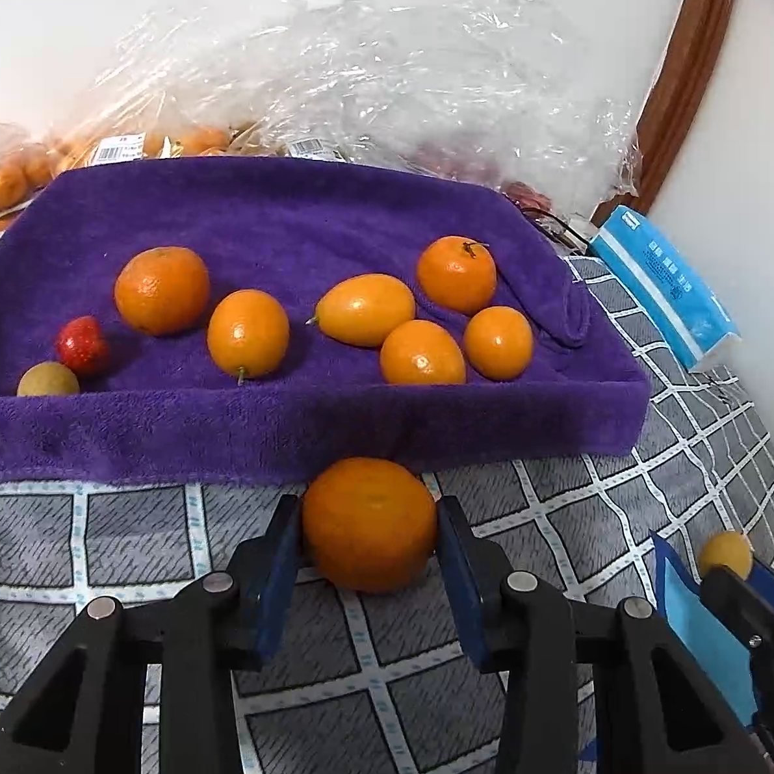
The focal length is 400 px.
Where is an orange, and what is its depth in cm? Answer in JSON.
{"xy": [369, 517], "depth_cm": 10.2}
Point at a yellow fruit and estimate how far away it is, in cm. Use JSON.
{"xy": [362, 309], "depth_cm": 15.7}
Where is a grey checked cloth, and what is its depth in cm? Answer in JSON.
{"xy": [369, 699], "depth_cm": 9.3}
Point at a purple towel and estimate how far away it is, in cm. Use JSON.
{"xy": [286, 227], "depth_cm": 22.6}
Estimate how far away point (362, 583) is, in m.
0.105
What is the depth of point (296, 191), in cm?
24.0
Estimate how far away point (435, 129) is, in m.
0.250
